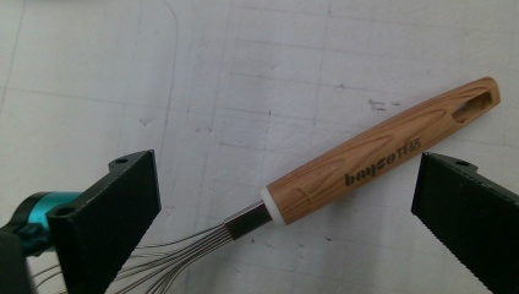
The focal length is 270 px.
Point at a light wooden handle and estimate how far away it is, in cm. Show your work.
Location: (378, 152)
Edge pixels: (269, 210), (496, 84)
Apparent size = sqrt((496 - 269)**2 + (210 - 84)**2) = 260 px
Physical size ~ 12.0 cm
Distance from the camera = focal length * physical size / apparent size = 270 * 12.0 / 260 = 12.5 cm
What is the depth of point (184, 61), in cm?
14.4
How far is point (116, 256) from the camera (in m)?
0.071
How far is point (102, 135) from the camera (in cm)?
14.2
